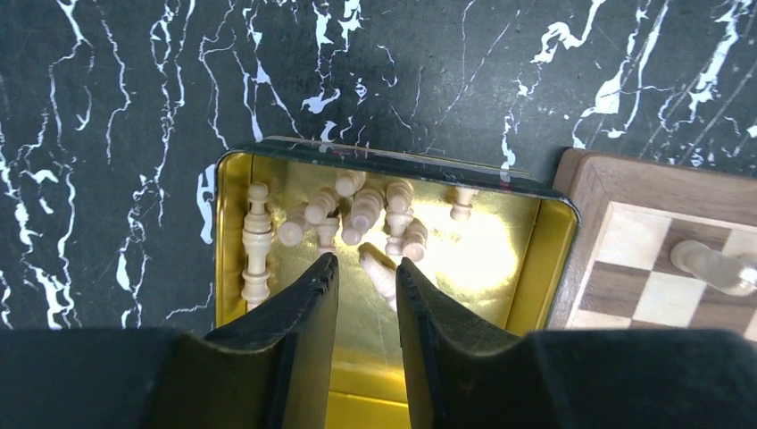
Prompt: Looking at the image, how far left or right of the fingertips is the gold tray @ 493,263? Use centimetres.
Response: 7.6 cm to the right

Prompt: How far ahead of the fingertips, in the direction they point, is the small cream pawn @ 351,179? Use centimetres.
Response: Around 6.0 cm

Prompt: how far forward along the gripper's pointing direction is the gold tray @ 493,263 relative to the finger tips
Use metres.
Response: Around 0.046 m

